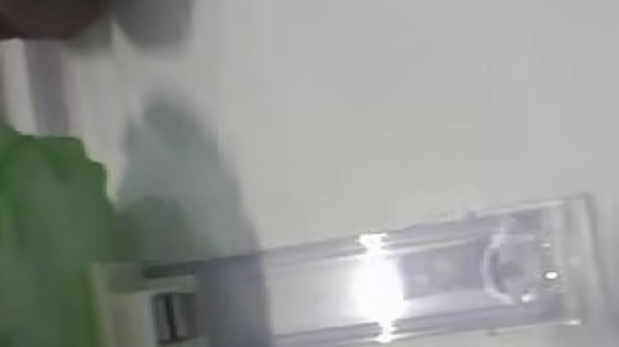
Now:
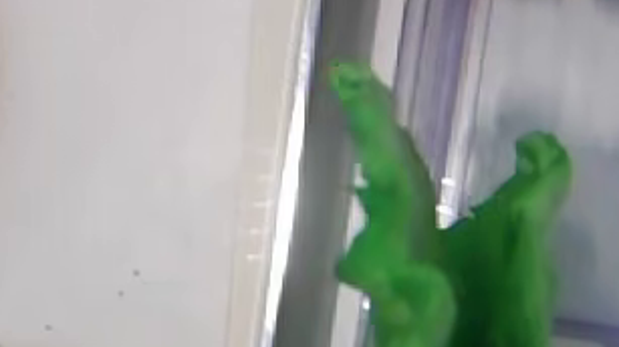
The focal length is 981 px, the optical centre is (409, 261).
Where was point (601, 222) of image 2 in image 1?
[179, 191]
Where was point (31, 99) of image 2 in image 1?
out of view
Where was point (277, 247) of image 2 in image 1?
out of view
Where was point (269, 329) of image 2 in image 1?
out of view
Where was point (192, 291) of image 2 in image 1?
out of view
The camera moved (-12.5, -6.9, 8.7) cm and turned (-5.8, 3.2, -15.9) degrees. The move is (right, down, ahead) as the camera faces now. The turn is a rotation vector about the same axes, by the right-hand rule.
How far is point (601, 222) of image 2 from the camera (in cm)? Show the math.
Same point in image 1: (179, 191)
Lens distortion: small
Without the rotation = (179, 191) rotated by (5.8, -3.2, 15.9) degrees = (160, 19)
Disparity in x = 160 - 601 = -441 px
Pixels from centre = 160 - 409 = -249 px
Depth = (focal length × move right - pixels from centre × move ahead) / disparity = (981 × (-12.5) - (-249) × 8.7) / (-441) = (-12262.5 - (-2166.3)) / (-441) = -10096.2 / (-441) = 22.9 cm
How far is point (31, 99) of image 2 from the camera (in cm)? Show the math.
Same point in image 1: out of view, so can't triangulate
Estimated depth ≈ 25.0 cm
